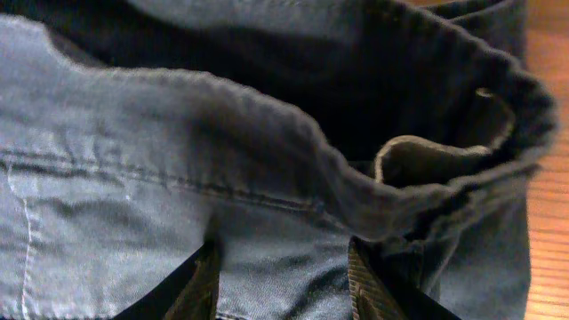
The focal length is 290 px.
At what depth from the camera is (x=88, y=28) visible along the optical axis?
8.9 cm

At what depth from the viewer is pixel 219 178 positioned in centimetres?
9.4

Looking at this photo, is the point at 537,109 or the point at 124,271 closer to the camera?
the point at 537,109

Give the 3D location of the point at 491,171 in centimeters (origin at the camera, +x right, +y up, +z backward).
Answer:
(6.1, -0.4, -8.4)

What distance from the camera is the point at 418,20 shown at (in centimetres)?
8.1

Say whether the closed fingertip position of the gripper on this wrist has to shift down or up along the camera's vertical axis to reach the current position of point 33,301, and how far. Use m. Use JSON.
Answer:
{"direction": "down", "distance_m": 0.020}

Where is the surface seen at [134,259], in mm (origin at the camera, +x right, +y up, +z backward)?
(-53, -36, -103)

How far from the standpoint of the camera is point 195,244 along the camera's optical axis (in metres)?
0.100

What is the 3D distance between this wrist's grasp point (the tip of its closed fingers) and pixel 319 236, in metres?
0.016

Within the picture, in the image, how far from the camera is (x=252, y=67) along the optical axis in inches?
3.53

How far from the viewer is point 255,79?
9.0 centimetres

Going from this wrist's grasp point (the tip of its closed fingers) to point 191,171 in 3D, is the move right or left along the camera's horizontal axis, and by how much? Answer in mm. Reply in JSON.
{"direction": "left", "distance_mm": 29}

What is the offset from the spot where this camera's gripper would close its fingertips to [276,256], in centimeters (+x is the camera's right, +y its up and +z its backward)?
(-0.2, 0.1, -0.5)

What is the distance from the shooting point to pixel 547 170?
99 mm

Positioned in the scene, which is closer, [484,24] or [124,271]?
[484,24]

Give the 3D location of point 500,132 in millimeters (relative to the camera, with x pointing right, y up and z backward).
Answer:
(63, 8, -82)

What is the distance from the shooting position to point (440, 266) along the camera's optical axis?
95mm

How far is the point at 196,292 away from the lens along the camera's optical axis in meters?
0.075

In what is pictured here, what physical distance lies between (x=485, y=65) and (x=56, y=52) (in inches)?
5.07

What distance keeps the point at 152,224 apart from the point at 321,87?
7.3 cm

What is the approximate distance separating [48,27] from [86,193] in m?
0.054

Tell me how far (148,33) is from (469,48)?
0.095 m

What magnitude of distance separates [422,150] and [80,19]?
111mm

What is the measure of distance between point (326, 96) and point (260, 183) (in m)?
0.035
